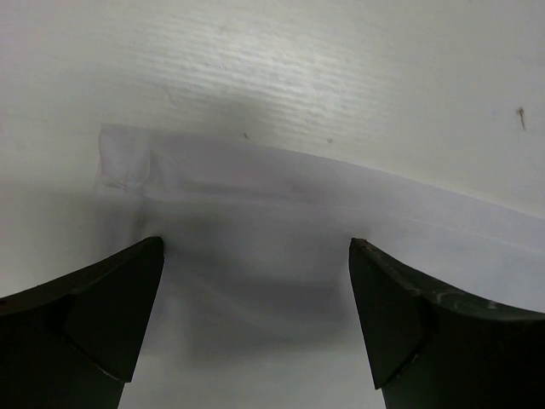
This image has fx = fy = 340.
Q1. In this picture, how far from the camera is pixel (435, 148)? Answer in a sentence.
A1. From the lens, pixel (435, 148) is about 6.0 inches away.

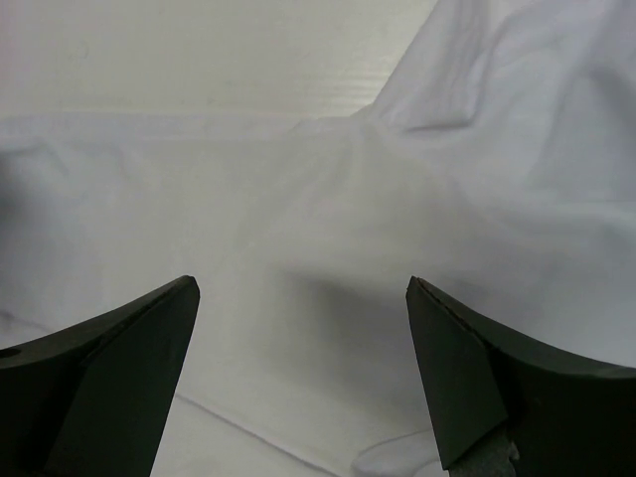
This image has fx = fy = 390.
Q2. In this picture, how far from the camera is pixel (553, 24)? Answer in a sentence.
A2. From the lens, pixel (553, 24) is about 6.8 inches away.

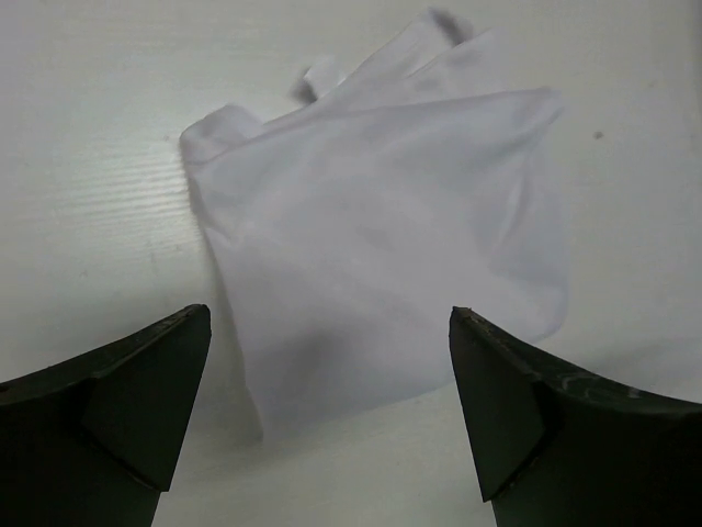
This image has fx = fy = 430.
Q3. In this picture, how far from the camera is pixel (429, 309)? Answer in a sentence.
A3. From the lens, pixel (429, 309) is about 11.9 inches away.

